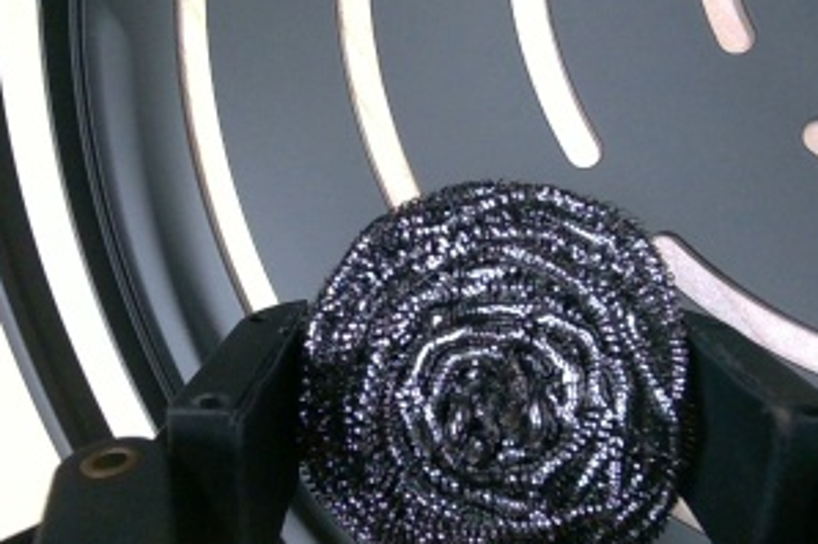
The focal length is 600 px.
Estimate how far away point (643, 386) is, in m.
0.07
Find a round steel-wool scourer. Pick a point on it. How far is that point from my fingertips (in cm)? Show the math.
Where the fingertips would meet: at (466, 333), depth ≈ 11.2 cm
Round steel-wool scourer: at (495, 369), depth ≈ 6.7 cm
Ahead = object depth - fingertip depth = 6.7 - 11.2 = -4.5 cm
Right of the fingertips ≈ 0.0 cm
Down from the fingertips ≈ 0.1 cm
Total distance = sqrt(ahead^2 + right^2 + down^2) = sqrt((-4.5)^2 + 0.0^2 + 0.1^2) = 4.5 cm
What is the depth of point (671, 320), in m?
0.07
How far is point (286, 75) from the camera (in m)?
0.14
